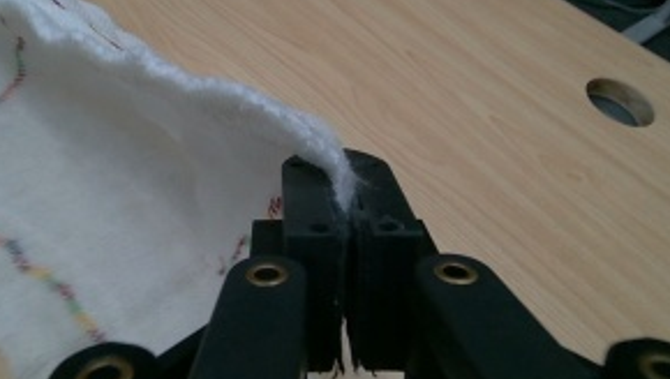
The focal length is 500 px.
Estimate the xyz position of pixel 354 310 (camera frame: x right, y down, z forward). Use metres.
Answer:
(0.003, 0.020, 0.084)

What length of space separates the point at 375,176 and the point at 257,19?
0.287 metres

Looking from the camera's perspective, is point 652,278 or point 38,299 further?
point 652,278

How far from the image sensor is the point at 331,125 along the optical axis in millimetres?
305

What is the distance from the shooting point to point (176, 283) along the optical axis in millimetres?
222

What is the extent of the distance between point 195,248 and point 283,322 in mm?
179

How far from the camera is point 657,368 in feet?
0.197

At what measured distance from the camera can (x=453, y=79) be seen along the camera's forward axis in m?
0.353

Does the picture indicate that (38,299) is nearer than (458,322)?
No

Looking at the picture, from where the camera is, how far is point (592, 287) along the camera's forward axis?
27.5 cm

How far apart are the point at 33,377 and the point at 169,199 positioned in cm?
9.1

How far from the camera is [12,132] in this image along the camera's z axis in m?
0.250

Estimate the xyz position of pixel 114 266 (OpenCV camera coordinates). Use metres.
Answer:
(-0.100, 0.035, 0.222)

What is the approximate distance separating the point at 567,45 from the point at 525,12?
0.146 feet

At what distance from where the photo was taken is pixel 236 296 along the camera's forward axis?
65mm

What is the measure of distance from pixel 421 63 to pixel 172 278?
229mm

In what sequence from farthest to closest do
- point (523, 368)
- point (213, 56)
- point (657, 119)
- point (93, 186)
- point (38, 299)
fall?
point (657, 119)
point (213, 56)
point (93, 186)
point (38, 299)
point (523, 368)

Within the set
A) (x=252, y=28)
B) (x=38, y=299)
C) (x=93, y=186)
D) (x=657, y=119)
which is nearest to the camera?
(x=38, y=299)

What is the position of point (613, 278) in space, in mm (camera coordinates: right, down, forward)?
(146, 46, 282)

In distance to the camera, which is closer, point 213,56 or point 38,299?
point 38,299

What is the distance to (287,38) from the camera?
0.345 m

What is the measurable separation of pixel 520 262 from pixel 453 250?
36 mm

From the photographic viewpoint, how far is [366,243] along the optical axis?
8.0cm
